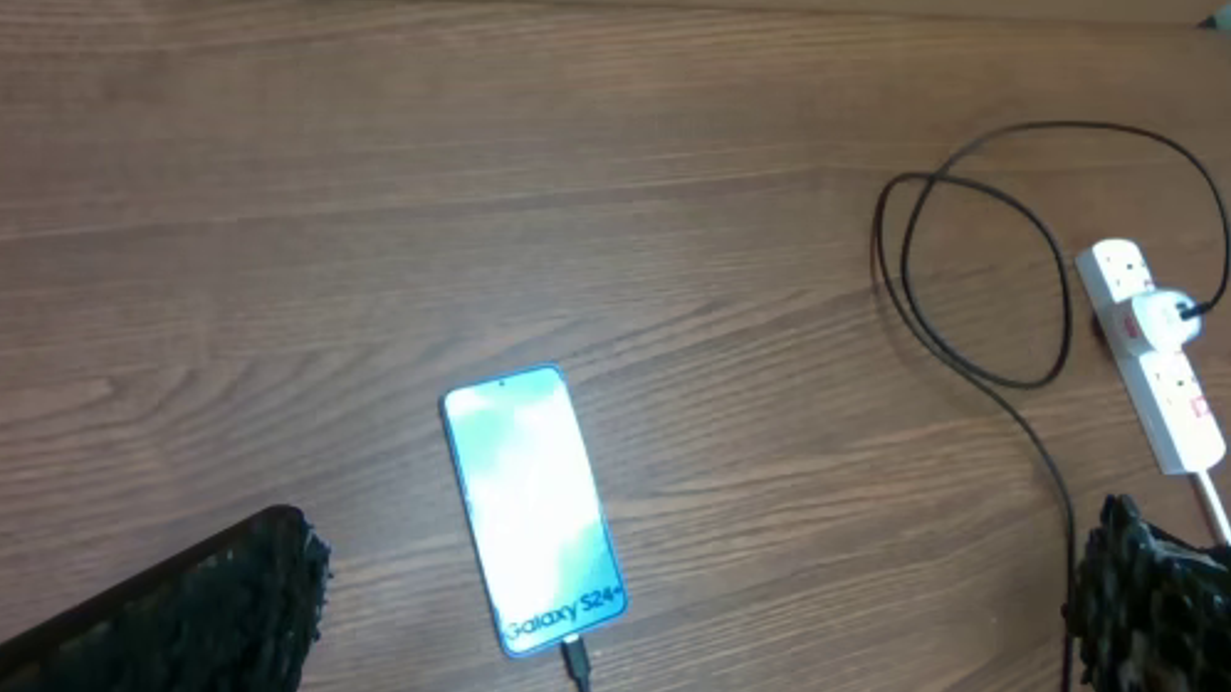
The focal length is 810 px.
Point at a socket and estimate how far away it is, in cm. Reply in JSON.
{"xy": [1116, 275], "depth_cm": 70.6}
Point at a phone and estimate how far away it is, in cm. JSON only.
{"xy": [532, 505], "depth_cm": 48.0}
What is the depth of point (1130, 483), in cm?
66.3
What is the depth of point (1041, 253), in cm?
72.2
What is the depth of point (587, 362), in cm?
53.2
